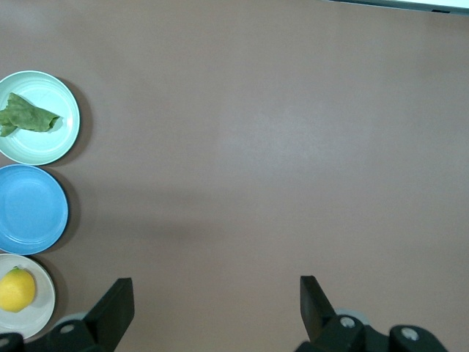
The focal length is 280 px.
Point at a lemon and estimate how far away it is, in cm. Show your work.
Pixel: (16, 290)
Endpoints: (17, 268), (17, 312)
Span in pixels = 312 - 268 = 44 px
True span ≈ 9.0 cm
Distance from the camera = focal length · true span / span in pixels = 280 · 9.0 / 44 = 57.3 cm
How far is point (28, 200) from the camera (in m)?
0.62
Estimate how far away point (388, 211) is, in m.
0.63
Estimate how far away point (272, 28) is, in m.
0.61
